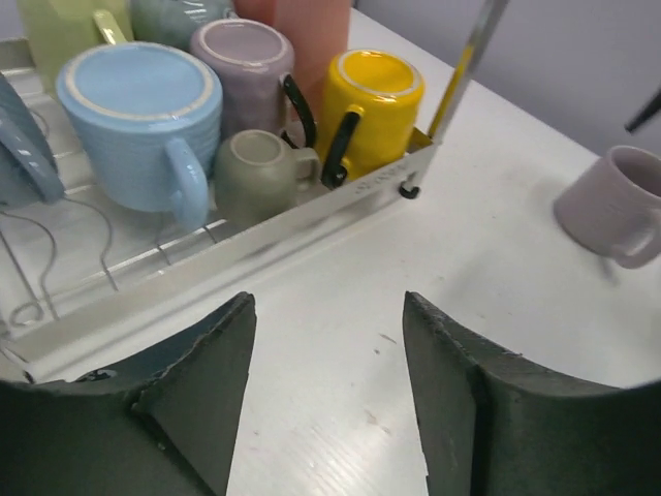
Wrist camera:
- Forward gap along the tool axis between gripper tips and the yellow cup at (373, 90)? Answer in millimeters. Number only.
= 213
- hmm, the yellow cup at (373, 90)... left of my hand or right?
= right
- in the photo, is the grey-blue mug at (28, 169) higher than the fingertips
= yes
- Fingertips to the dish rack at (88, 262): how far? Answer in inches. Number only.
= 10
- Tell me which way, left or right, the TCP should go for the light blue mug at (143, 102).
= left
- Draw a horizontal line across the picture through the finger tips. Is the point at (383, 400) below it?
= yes
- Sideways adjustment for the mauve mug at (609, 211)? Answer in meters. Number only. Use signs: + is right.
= 0.29
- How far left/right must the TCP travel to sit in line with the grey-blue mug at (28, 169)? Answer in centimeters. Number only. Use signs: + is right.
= -19
